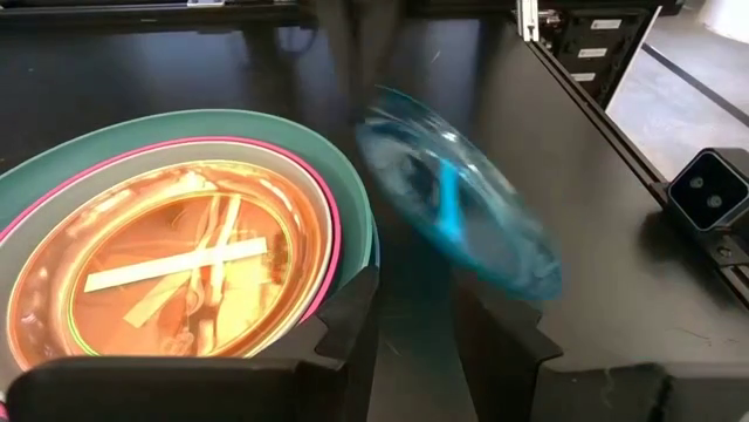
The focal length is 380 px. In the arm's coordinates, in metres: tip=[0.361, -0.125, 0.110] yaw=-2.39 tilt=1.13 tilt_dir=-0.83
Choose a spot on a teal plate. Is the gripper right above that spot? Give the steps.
Teal plate: at (32, 179)
Where the gripper would land: (392, 415)
Gap right in the picture ≈ -0.234 m
Gap up in the picture ≈ 0.124 m
Picture right, in the arm's axes = (cos(yaw), sin(yaw)) = (cos(-2.39), sin(-2.39)) = (-0.731, -0.683)
Picture up, in the arm's axes = (-sin(yaw), cos(yaw)) = (0.683, -0.731)
Move = gap right × picture right + gap up × picture up = -0.234 × (-0.731, -0.683) + 0.124 × (0.683, -0.731) = (0.256, 0.069) m
New position = tip + move = (0.361, -0.125) + (0.256, 0.069) = (0.617, -0.056) m
Length of the move = √(0.256² + 0.069²) = 0.265 m
Lined up (within 0.02 m)? 0.265 ≥ 0.02, so no
